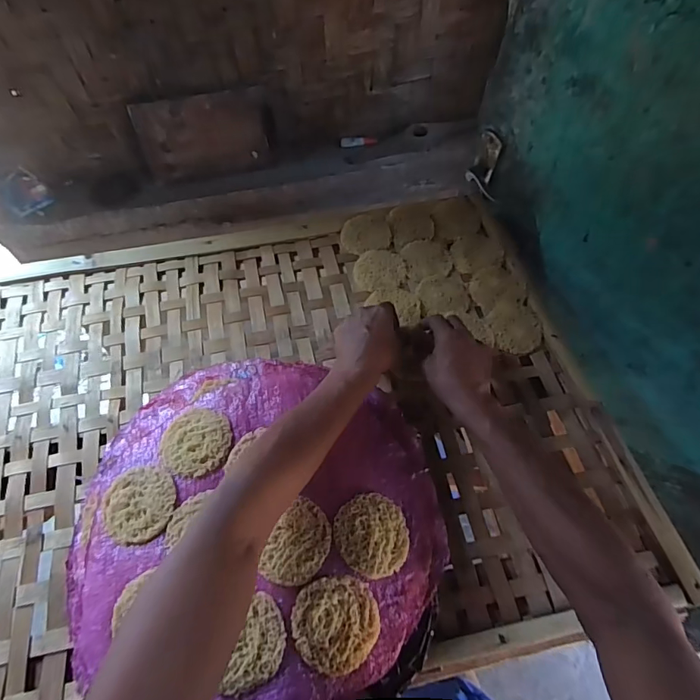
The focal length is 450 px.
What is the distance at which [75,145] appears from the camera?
84.9 centimetres

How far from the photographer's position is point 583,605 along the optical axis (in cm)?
38.5

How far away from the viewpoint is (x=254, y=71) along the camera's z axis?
2.750 ft

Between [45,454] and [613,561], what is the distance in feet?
2.022

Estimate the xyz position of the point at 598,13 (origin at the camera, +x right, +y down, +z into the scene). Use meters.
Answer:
(0.261, -0.353, 0.476)

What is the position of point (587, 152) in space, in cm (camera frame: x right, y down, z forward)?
(29.6, -24.6, 56.5)

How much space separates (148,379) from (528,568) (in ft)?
1.686

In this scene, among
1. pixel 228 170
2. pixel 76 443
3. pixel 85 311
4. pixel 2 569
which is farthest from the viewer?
pixel 228 170

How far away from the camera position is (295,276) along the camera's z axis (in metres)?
0.685

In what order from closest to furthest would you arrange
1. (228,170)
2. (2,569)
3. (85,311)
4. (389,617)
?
1. (389,617)
2. (2,569)
3. (85,311)
4. (228,170)

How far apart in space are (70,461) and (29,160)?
0.624 meters

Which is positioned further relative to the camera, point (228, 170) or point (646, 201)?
point (228, 170)

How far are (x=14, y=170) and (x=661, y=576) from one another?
3.842 ft

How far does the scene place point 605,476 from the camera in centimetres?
52.8

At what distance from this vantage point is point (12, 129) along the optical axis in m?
0.805

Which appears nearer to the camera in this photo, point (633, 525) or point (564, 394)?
point (633, 525)

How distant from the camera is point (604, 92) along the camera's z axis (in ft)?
1.670

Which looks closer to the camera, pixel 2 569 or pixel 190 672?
pixel 190 672

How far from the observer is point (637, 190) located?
1.749ft

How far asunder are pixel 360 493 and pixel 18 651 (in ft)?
1.213

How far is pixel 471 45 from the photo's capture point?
34.83 inches

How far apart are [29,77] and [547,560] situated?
3.398 ft

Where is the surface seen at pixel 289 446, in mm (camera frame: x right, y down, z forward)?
(-54, 87, 407)
